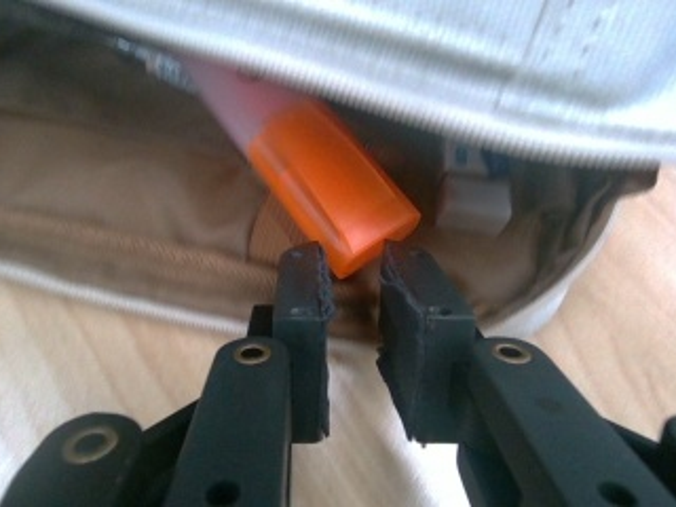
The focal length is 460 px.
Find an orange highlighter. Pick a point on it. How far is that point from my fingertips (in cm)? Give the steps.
Where the fingertips would meet: pixel (348, 279), depth ≈ 11.2 cm
Orange highlighter: pixel (345, 203), depth ≈ 9.6 cm
Forward = object depth − fingertip depth = 9.6 − 11.2 = -1.6 cm
Right of the fingertips ≈ -0.2 cm
Down from the fingertips ≈ -1.7 cm
Straight-line distance = √(forward² + right² + down²) = √((-1.6)² + (-0.2)² + (-1.7)²) = 2.3 cm
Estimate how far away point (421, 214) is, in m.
0.129
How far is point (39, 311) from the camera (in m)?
0.125
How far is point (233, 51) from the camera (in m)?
0.077
